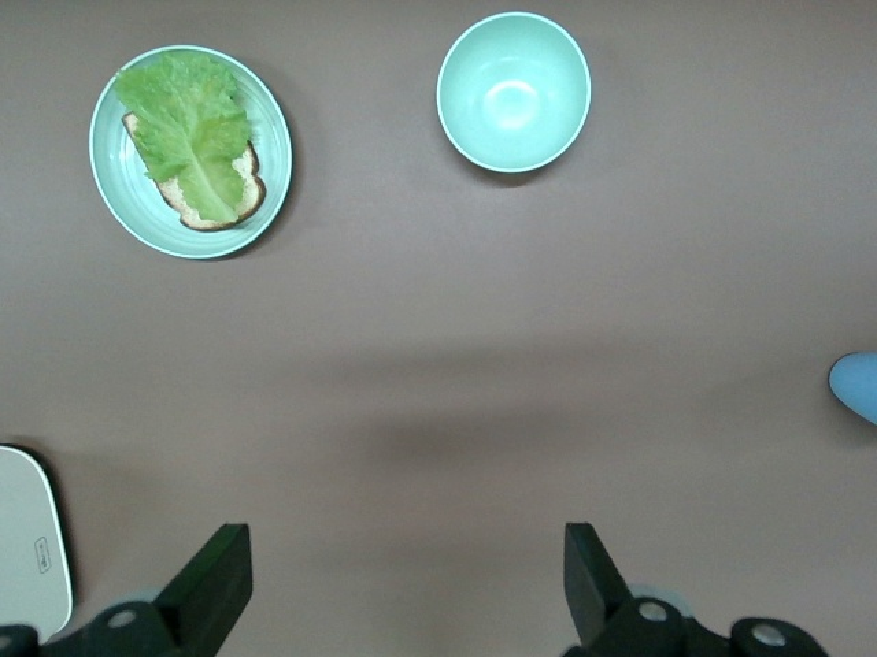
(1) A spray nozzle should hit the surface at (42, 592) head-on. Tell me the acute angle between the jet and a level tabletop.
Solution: 80 degrees.
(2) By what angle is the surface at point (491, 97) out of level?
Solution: 14 degrees.
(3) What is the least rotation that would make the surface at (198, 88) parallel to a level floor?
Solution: 11 degrees.
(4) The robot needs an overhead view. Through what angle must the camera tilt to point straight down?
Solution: 9 degrees.
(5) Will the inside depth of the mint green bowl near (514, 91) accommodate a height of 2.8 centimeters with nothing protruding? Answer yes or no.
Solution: Yes.
